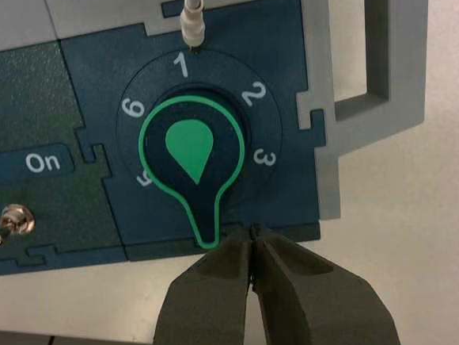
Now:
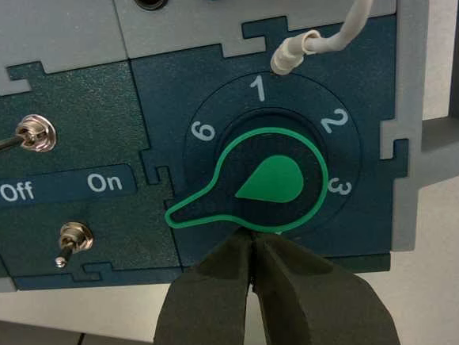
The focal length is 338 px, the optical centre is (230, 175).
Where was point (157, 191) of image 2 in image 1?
[93, 169]
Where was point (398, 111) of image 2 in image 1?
[311, 82]
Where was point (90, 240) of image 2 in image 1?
[31, 222]
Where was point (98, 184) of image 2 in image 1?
[36, 164]
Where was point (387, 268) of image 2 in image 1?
[317, 237]
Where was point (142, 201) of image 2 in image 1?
[80, 180]
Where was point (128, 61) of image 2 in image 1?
[58, 41]
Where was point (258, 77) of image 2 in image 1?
[180, 54]
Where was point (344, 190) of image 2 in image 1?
[269, 161]
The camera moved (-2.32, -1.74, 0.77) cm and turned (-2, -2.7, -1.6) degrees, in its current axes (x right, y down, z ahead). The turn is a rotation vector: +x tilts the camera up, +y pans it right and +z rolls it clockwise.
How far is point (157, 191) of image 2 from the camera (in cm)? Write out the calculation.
Same point in image 1: (93, 169)
Lens distortion: small
Corrected for the turn = (93, 169) rotated by (2, 2.7, 1.6) degrees = (111, 154)
Shift in x = 111 - 157 = -46 px
Pixels from centre = 111 - 230 = -119 px
Depth = (focal length × move right - pixels from centre × move ahead) / shift = (338 × (-2.32) - (-119) × 0.77) / (-46) = (-784.16 - (-91.63)) / (-46) = -692.53 / (-46) = 15.1 cm
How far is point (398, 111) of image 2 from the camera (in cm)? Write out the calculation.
Same point in image 1: (311, 82)
Lens distortion: small
Corrected for the turn = (311, 82) rotated by (2, 2.7, 1.6) degrees = (332, 70)
Shift in x = 332 - 398 = -66 px
Pixels from centre = 332 - 230 = 102 px
Depth = (focal length × move right - pixels from centre × move ahead) / shift = (338 × (-2.32) - 102 × 0.77) / (-66) = (-784.16 - 78.54) / (-66) = -862.7 / (-66) = 13.1 cm
